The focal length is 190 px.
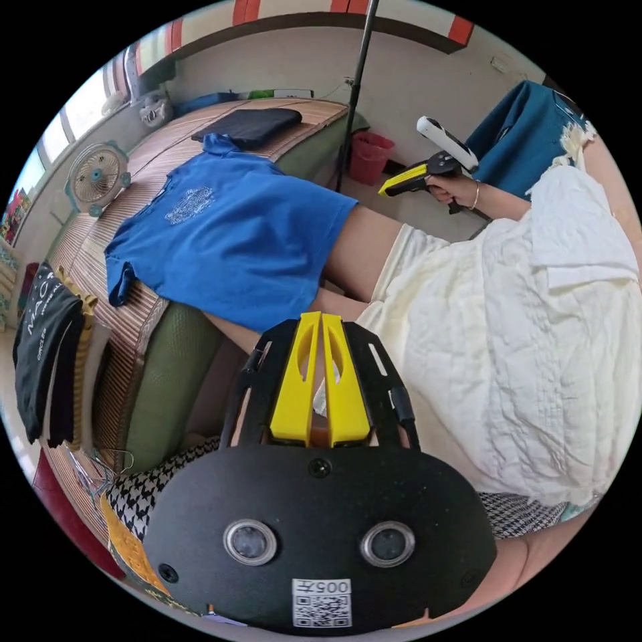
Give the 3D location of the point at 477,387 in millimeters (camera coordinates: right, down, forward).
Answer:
(197, 80, 186)

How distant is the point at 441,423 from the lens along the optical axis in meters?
0.210

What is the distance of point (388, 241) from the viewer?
0.362 meters

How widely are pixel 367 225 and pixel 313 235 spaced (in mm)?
117

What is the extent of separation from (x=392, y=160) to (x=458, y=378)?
6.941 ft

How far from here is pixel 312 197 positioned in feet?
1.138

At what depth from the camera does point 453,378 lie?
20.7 cm

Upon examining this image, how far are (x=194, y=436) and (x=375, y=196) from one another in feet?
6.562

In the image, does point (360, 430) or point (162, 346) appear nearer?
point (360, 430)

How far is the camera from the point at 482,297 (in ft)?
0.666

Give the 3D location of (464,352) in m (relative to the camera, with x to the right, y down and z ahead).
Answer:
(0.185, 0.037, 0.206)

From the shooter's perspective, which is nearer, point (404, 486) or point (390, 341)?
point (404, 486)

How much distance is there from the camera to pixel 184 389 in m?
0.407

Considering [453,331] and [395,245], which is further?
[395,245]

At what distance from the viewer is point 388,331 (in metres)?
0.307

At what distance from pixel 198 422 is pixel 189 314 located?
507 mm

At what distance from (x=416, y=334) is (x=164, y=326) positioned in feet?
1.786

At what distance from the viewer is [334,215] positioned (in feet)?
1.171

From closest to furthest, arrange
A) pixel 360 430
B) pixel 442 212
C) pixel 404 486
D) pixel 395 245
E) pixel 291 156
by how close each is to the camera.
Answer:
pixel 404 486
pixel 360 430
pixel 395 245
pixel 291 156
pixel 442 212

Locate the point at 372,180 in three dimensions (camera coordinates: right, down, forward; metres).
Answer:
(0.433, -1.282, 1.357)

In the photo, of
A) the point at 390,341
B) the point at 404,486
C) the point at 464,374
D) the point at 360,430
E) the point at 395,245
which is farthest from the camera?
the point at 395,245

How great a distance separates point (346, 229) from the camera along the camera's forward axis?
1.188 ft

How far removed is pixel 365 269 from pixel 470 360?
0.267m
